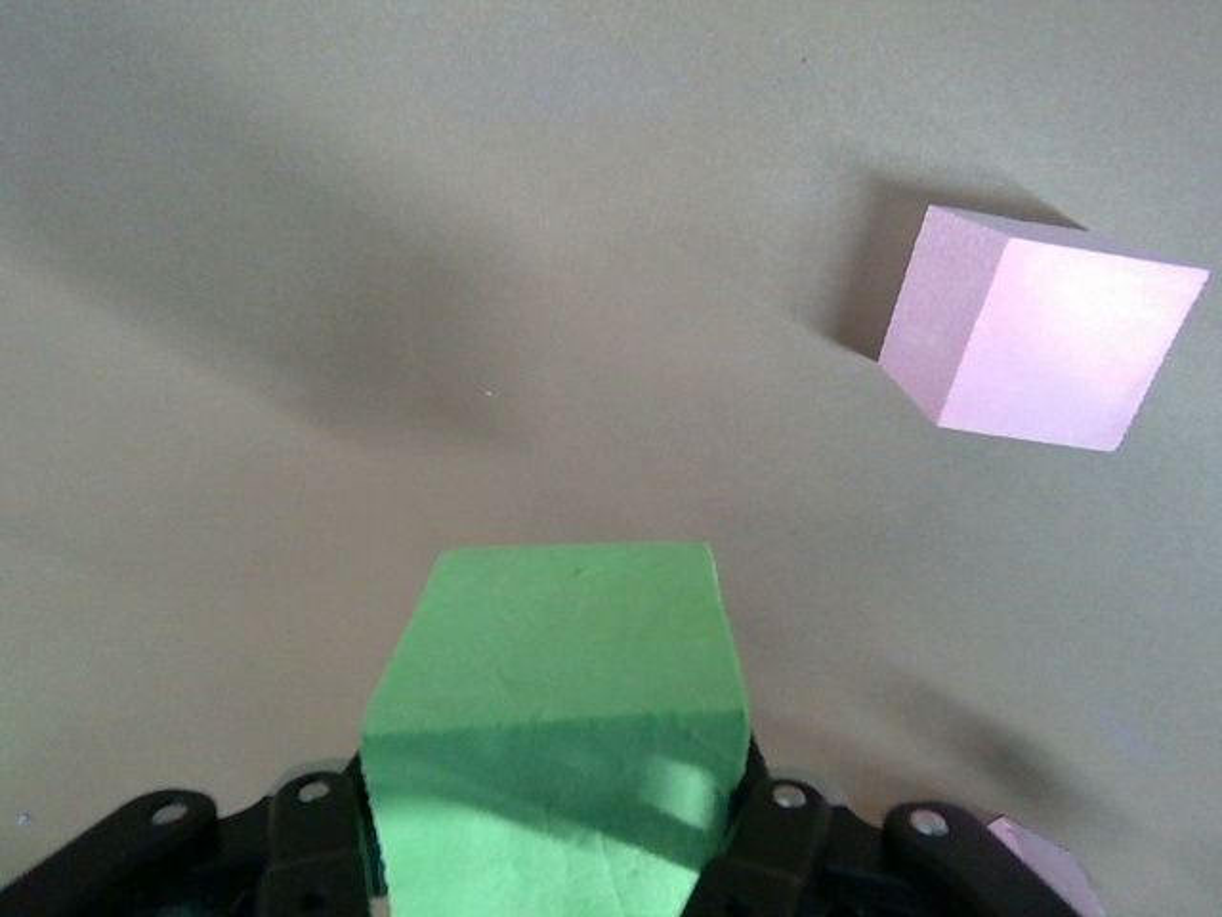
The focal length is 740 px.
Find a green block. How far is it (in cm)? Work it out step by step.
Position in the image: (558, 734)
Opposite edges: (363, 729), (747, 729)
Span in pixels = 747 - 363 = 384 px
Actual span ≈ 5.8 cm
Depth = focal length · actual span / span in pixels = 740 · 5.8 / 384 = 11.2 cm
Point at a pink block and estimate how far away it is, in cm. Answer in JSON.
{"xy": [1033, 329], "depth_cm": 21.9}
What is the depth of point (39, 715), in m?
0.381
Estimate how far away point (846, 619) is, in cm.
34.5
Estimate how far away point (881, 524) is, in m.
0.320
